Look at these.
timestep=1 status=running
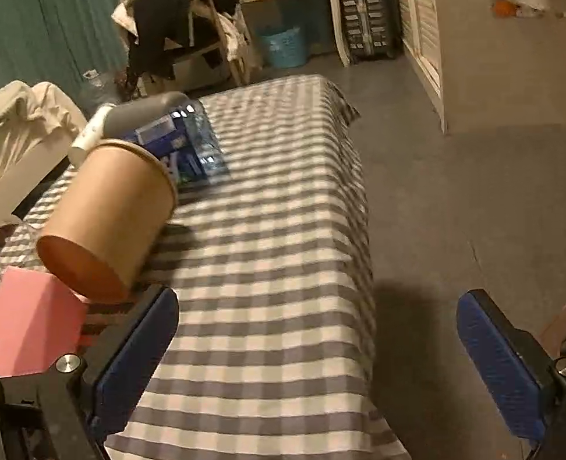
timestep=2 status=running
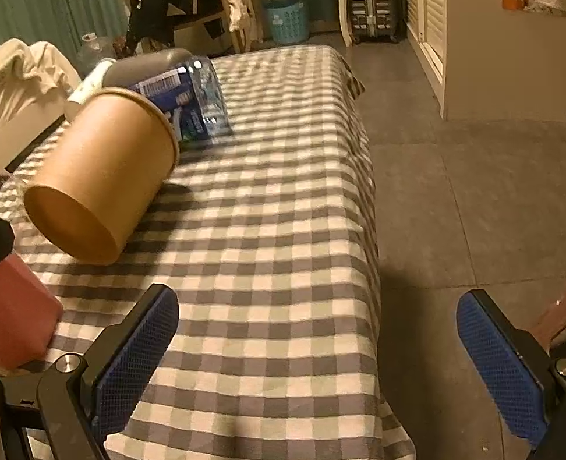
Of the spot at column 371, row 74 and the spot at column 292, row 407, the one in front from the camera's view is the spot at column 292, row 407.
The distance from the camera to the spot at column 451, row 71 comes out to 107.0 centimetres.
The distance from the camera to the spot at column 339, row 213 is 20.7 centimetres.
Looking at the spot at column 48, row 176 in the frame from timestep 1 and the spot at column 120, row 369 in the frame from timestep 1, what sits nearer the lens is the spot at column 120, row 369 in the frame from timestep 1.
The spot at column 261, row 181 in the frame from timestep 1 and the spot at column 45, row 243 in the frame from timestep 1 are 17.9 centimetres apart.
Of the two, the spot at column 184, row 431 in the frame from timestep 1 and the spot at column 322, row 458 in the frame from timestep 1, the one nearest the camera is the spot at column 322, row 458 in the frame from timestep 1.
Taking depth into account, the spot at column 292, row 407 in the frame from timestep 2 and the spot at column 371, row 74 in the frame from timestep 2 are 181.4 centimetres apart.
